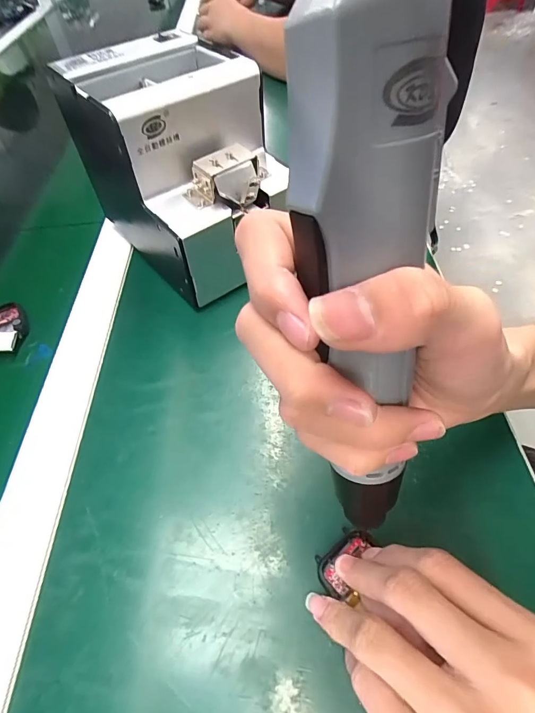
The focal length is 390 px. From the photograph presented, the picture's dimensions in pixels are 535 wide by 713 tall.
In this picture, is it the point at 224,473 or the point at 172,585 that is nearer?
the point at 172,585

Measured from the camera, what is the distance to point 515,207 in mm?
1960

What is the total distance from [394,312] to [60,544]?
0.243 m

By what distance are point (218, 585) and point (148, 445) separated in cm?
10.1

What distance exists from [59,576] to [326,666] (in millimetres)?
155

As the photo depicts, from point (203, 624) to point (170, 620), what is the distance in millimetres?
18

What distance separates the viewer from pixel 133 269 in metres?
0.381

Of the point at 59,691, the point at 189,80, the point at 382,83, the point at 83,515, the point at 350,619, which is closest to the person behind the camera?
the point at 382,83

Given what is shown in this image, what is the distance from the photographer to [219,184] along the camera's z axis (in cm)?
29.2

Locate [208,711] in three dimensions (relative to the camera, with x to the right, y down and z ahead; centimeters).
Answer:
(-2.8, 17.1, 18.7)

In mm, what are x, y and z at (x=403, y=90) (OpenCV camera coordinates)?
(29, -57, 84)

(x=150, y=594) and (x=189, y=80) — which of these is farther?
(x=189, y=80)

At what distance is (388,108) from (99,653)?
10.45 inches

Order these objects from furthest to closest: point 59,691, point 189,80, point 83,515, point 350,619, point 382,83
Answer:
point 189,80, point 83,515, point 59,691, point 350,619, point 382,83

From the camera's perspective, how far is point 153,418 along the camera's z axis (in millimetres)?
282

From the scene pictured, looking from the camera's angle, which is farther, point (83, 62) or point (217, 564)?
point (83, 62)

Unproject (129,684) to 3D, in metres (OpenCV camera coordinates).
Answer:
(-0.069, 0.164, 0.194)

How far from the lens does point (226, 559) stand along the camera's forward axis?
22.5cm

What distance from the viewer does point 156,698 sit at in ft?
0.624

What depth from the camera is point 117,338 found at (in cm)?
33.1

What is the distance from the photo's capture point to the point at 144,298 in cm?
36.2

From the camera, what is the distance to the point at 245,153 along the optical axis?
0.973ft

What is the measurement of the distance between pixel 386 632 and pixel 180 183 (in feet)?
1.050
